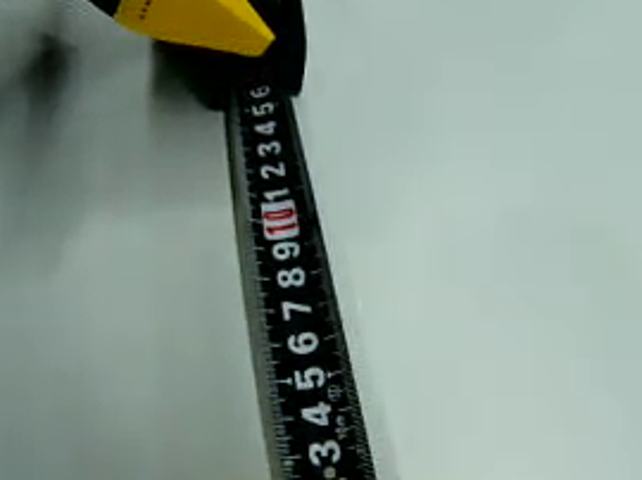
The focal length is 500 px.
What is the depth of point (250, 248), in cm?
14.7
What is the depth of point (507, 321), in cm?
14.3
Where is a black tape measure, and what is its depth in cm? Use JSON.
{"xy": [319, 440], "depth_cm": 11.4}
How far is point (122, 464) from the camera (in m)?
0.128
